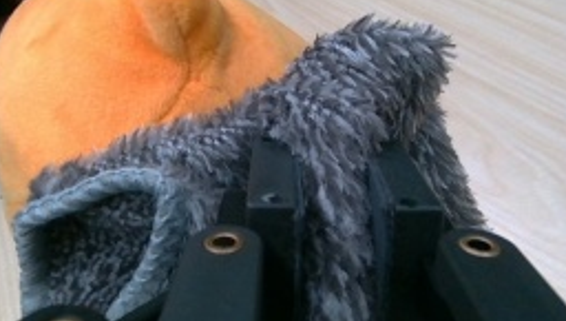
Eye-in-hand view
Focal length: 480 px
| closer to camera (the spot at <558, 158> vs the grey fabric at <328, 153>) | grey fabric at <328, 153> |
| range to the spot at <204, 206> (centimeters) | 9.3 |
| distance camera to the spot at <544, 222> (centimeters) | 20.1 |
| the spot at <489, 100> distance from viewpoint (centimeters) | 25.7 |
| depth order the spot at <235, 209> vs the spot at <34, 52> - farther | spot at <34, 52> |
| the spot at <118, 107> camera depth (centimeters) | 12.0 |
